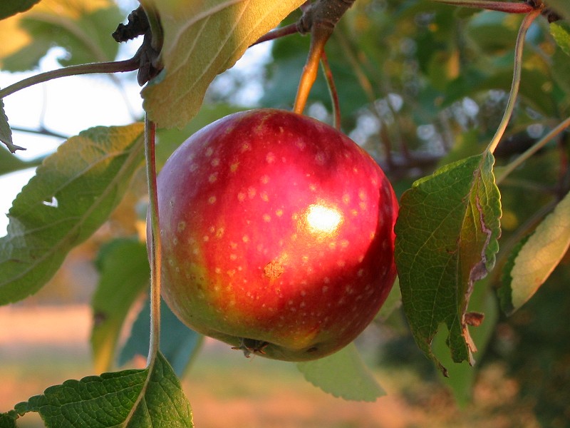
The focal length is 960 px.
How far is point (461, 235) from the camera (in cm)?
26.6
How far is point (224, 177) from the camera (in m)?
0.271
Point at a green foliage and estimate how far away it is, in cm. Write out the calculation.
Pixel: (447, 248)
Opposite edges: (429, 355), (462, 160)
Span in pixels = √((462 - 429)² + (355 - 160)²) = 198 px
Physical span ≈ 5.5 cm
Distance from the camera = focal length × physical span / span in pixels = 960 × 5.5 / 198 = 26.7 cm
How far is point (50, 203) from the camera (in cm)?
32.6
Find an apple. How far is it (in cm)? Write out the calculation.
Pixel: (275, 235)
Opposite edges: (206, 126), (345, 344)
Span in pixels = √((345 - 206)² + (344 - 126)²) = 259 px
Physical span ≈ 7.4 cm
Distance from the camera = focal length × physical span / span in pixels = 960 × 7.4 / 259 = 27.4 cm
